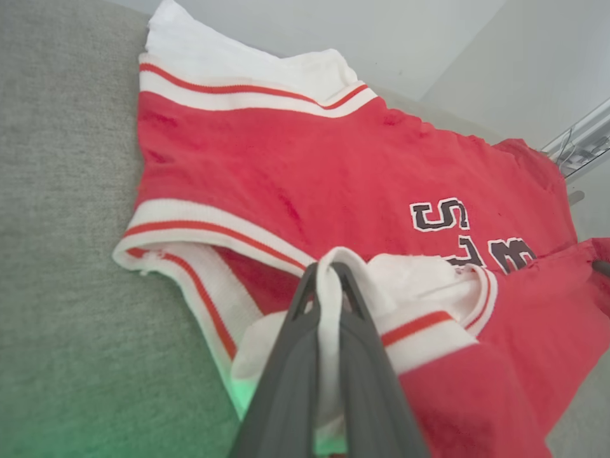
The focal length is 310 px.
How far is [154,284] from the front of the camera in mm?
118

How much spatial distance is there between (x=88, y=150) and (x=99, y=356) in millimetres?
89

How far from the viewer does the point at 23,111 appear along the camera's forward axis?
5.45 inches

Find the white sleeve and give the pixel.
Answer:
(328, 280)

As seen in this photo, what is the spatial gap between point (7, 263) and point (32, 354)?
0.104 ft

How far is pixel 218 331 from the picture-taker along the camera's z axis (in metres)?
0.113

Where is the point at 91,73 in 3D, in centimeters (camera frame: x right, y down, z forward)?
(-11.3, -8.3, 16.8)

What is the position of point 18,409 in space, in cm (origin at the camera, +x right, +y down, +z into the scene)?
(-7.6, 4.8, 8.5)

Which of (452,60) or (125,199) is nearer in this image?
(125,199)

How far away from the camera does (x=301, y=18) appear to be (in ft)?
1.262

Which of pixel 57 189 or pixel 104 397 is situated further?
pixel 57 189

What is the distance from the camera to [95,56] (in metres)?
0.176

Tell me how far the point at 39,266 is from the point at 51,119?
0.244ft

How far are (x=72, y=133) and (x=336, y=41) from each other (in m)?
0.390

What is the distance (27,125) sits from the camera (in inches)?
5.31

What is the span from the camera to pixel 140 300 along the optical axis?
11.4 cm

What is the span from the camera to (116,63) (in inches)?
7.04

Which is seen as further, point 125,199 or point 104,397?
point 125,199
